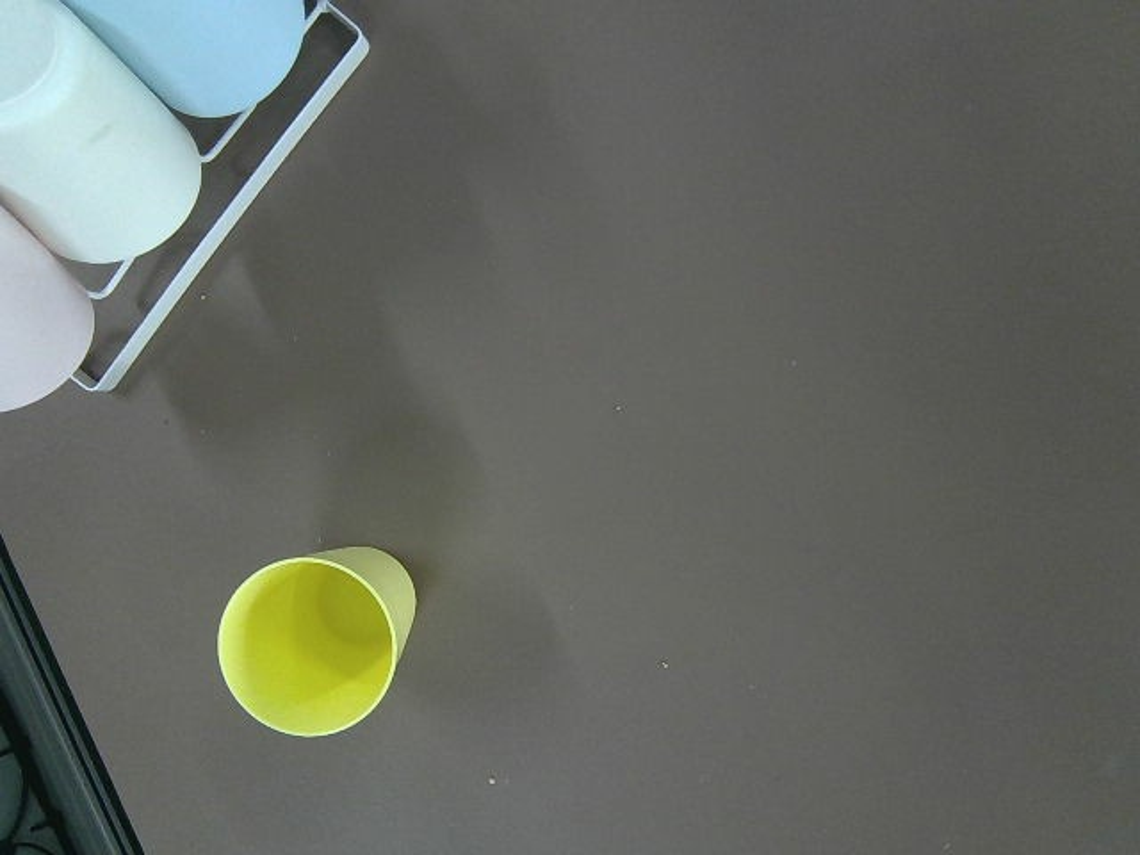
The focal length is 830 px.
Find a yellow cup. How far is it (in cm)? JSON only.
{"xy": [314, 631], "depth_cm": 40.8}
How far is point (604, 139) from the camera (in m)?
0.409
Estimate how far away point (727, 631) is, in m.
0.418
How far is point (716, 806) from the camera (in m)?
0.422
